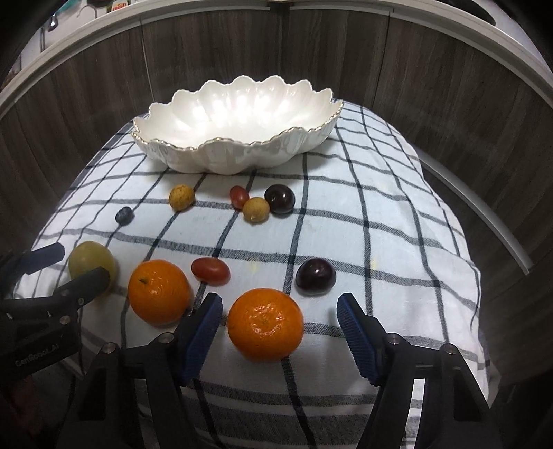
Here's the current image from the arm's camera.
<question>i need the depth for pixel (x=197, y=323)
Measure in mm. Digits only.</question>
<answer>79</answer>
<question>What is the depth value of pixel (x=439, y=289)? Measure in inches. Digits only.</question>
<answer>5.1</answer>
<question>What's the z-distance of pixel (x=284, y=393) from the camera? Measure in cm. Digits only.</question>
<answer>10.6</answer>
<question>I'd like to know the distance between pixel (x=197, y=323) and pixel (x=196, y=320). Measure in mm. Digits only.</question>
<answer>2</answer>
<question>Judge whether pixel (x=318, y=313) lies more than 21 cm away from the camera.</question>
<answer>Nope</answer>
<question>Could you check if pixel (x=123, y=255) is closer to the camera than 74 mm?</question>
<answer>Nope</answer>
